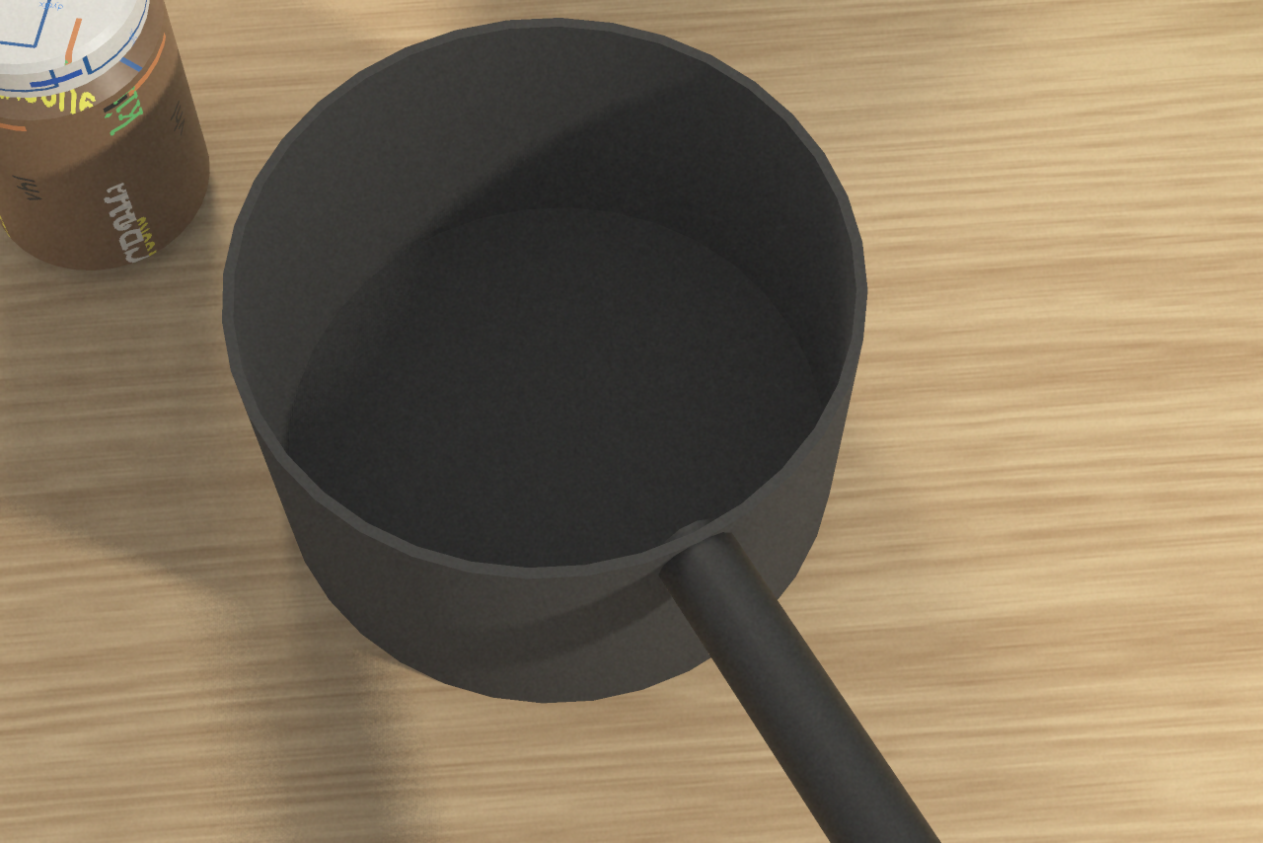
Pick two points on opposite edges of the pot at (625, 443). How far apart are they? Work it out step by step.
True size ≈ 15.0 cm
Opposite edges: (276, 489), (846, 415)
Size in pixels = √((846 - 276)² + (489 - 415)²) = 575 px
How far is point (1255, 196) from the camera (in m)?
0.77
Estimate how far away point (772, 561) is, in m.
0.67
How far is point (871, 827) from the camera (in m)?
0.56
